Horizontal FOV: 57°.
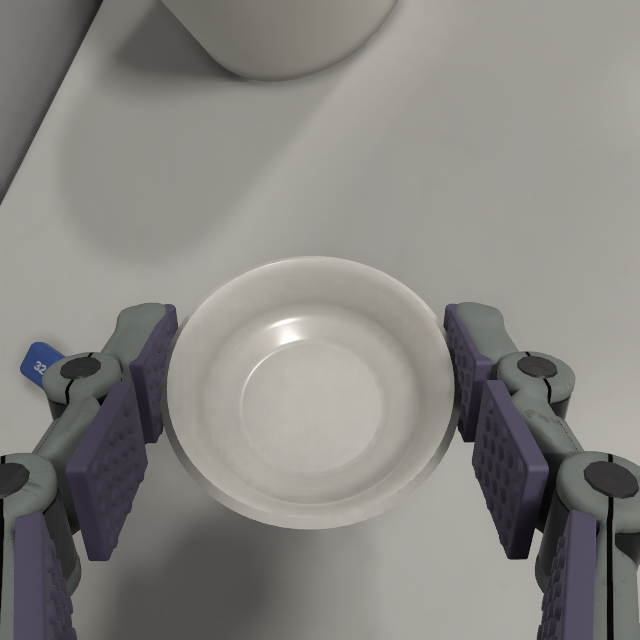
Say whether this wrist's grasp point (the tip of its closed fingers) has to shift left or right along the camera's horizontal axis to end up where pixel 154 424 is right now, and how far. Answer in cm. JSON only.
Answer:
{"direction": "left", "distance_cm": 3.5}

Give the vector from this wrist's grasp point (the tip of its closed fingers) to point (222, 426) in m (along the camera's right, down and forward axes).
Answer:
(-0.022, 0.014, 0.007)

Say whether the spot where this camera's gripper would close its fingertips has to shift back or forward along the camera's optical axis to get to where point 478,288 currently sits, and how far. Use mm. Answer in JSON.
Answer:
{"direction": "forward", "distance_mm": 86}

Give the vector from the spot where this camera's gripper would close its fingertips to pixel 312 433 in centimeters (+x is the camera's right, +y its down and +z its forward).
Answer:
(0.0, 1.6, 0.8)

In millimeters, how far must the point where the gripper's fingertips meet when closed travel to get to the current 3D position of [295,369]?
18

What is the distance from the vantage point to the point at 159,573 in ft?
0.830

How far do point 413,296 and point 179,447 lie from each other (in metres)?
0.067

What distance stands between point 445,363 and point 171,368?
6.4cm

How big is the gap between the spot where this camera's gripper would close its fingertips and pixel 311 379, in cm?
1.6

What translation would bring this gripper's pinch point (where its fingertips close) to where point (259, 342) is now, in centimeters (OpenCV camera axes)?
(-1.4, -0.6, 2.0)

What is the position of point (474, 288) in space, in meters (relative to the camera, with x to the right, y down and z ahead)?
(0.060, -0.012, 0.226)

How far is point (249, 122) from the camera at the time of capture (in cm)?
26.8

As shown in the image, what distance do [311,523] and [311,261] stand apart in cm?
6.6

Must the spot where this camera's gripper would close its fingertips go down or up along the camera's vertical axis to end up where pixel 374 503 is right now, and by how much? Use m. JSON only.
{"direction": "down", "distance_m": 0.025}

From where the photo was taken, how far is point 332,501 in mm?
133

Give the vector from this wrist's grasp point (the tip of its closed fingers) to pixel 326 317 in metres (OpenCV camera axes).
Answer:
(0.004, -0.013, 0.023)

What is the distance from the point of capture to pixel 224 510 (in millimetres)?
247

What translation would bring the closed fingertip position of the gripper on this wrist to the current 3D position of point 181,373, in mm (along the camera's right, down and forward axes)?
(-31, 0, -1)

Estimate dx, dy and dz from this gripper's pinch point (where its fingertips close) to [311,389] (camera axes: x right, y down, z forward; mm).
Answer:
(0, 6, 14)

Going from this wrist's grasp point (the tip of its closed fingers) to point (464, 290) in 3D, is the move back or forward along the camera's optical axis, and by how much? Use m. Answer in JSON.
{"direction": "forward", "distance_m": 0.088}
